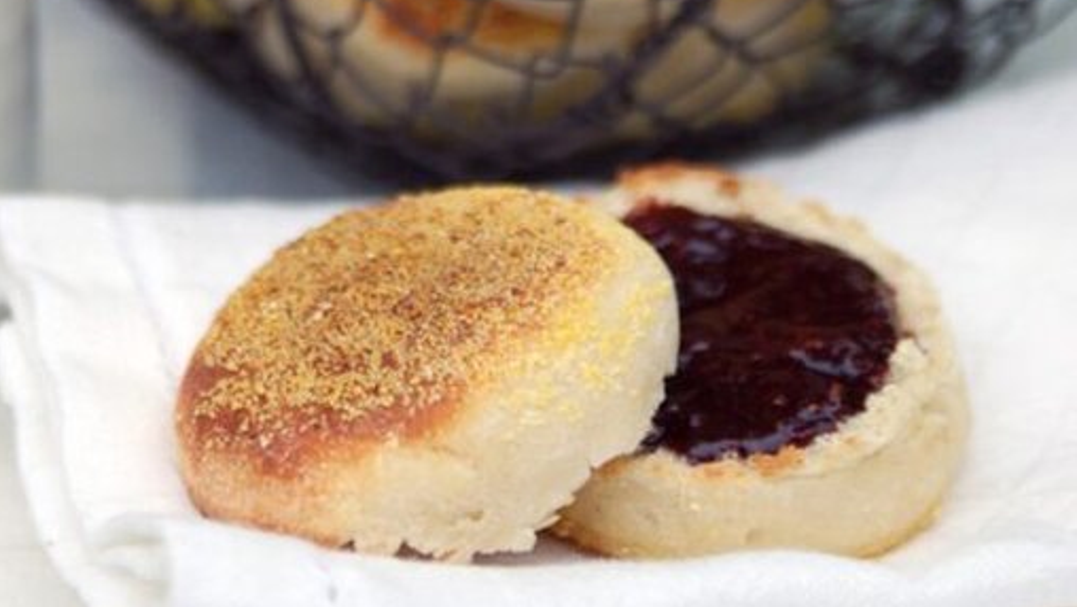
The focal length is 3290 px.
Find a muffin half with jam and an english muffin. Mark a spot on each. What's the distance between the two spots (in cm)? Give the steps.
Muffin half with jam: at (781, 383), depth ≈ 58.0 cm
English muffin: at (427, 374), depth ≈ 55.7 cm
Difference across the image ≈ 6.3 cm
Depth difference = 58.0 − 55.7 = 2.3 cm
Total distance = √(difference across the image² + depth difference²) = √(6.3² + 2.3²) = 6.7 cm
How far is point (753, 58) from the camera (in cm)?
69.5
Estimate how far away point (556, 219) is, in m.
0.587
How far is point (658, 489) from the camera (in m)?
0.567
